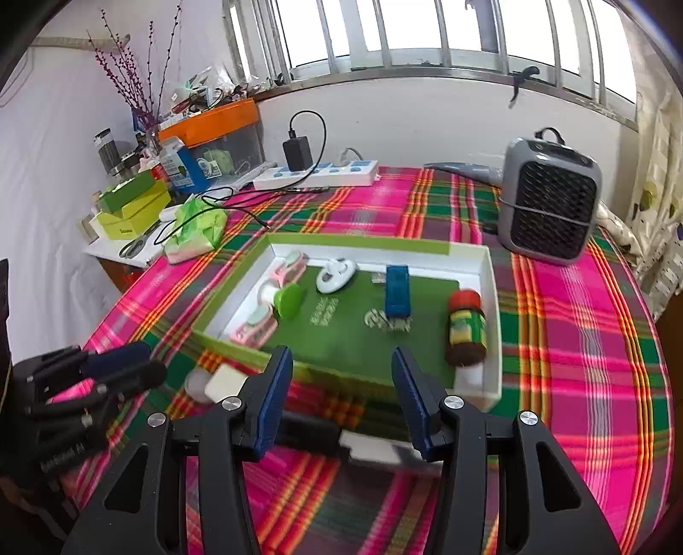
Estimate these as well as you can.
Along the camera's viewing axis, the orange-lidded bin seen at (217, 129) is 51 centimeters out.
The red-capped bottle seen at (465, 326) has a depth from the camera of 16 centimeters.
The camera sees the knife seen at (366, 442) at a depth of 14 centimeters.
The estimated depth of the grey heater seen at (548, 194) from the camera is 18 centimeters.
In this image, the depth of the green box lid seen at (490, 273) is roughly 19 centimeters.
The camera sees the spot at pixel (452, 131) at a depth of 49 centimeters.
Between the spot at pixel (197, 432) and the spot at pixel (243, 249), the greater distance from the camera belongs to the spot at pixel (243, 249).
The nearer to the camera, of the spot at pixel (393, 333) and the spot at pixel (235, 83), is the spot at pixel (393, 333).
